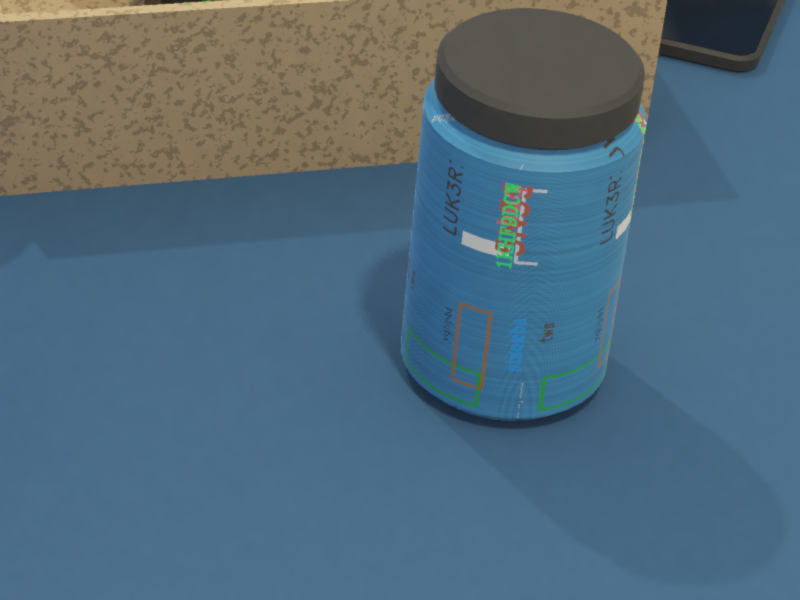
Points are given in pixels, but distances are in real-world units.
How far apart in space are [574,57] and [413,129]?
0.172 metres

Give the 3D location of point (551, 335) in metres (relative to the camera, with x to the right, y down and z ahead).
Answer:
(0.050, 0.012, 0.763)

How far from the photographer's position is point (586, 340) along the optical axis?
0.774 meters

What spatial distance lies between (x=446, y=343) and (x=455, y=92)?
0.092 meters

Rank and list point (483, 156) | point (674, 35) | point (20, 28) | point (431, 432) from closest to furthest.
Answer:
point (483, 156) < point (431, 432) < point (20, 28) < point (674, 35)

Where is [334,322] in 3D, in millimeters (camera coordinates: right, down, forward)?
(-23, 8, 828)

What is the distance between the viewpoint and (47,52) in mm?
843

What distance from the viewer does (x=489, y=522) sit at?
74.9 cm

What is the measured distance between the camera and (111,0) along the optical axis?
39.09 inches

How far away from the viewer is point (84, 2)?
3.248 feet

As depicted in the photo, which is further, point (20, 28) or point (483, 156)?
point (20, 28)

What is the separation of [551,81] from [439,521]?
14.5 centimetres

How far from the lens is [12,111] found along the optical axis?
85.5cm

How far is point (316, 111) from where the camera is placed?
2.916 ft

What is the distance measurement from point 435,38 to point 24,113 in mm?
157

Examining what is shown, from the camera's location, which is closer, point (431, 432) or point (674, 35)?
point (431, 432)

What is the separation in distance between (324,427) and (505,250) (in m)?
0.092

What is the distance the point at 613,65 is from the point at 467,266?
8.0 cm

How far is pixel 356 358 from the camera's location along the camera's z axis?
2.664 feet

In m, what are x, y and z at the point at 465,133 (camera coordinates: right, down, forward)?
(0.021, -0.052, 0.731)

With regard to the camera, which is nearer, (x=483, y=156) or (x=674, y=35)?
(x=483, y=156)

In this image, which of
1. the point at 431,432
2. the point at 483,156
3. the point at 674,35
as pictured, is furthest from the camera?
the point at 674,35

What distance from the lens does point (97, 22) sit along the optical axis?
2.760 feet
